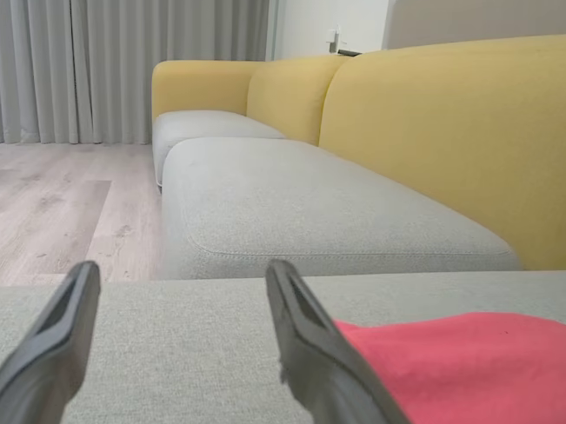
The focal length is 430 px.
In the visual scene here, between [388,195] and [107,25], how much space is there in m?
3.088

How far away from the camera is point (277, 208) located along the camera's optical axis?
2.458 ft

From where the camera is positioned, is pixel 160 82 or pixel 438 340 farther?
pixel 160 82

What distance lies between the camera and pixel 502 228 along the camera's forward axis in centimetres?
88.3

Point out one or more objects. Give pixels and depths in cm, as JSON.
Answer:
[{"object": "folded garment", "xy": [529, 405], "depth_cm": 25.8}, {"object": "yellow backrest", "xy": [536, 135], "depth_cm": 83.6}]

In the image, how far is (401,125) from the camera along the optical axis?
1214 mm

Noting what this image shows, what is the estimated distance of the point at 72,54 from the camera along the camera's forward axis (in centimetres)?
312.7

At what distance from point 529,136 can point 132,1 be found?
3.173 metres

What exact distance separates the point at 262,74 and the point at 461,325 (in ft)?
7.710

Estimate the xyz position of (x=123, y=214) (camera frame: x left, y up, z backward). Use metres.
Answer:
(0.673, -0.004, -1.728)

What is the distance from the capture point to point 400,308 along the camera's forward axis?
1.350 feet

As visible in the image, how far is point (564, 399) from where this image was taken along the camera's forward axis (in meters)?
0.263

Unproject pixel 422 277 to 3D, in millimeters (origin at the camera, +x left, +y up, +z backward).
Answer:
(-149, -73, -508)

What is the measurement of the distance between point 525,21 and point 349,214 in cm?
86.7

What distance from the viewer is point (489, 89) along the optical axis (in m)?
0.949

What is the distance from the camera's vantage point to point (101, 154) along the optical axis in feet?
9.598

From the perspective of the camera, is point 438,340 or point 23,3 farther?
point 23,3

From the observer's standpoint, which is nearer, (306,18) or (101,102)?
(306,18)
